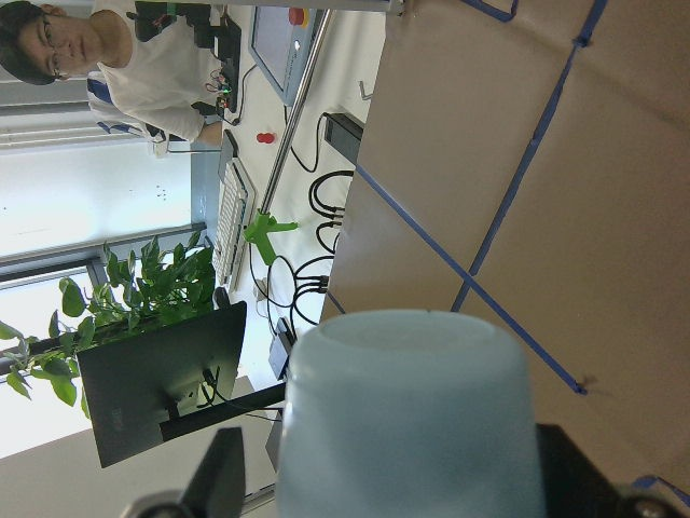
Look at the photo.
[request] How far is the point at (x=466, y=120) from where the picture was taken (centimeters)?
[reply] Maybe 50.2 cm.
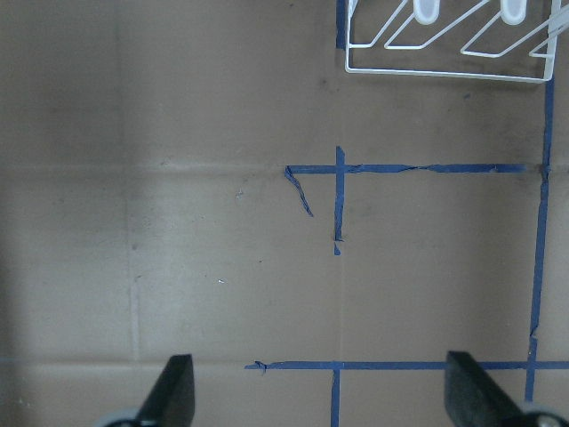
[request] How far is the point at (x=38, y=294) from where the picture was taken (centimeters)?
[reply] Maybe 50.0 cm.
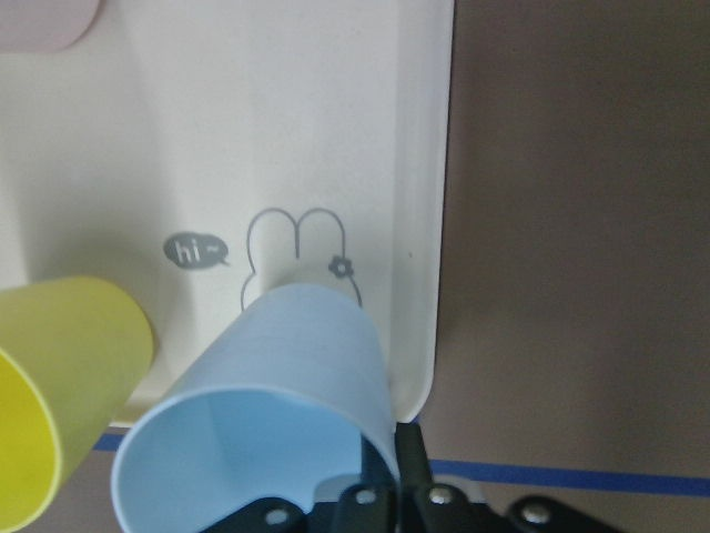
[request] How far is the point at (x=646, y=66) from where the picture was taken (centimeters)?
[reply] Maybe 18.8 cm.
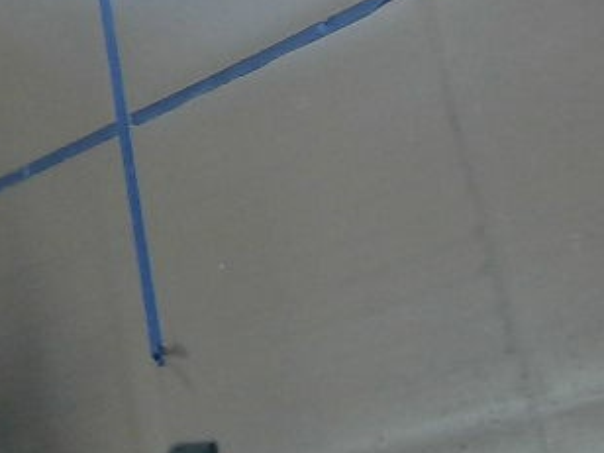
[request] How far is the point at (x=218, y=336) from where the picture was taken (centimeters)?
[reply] Maybe 56.4 cm.
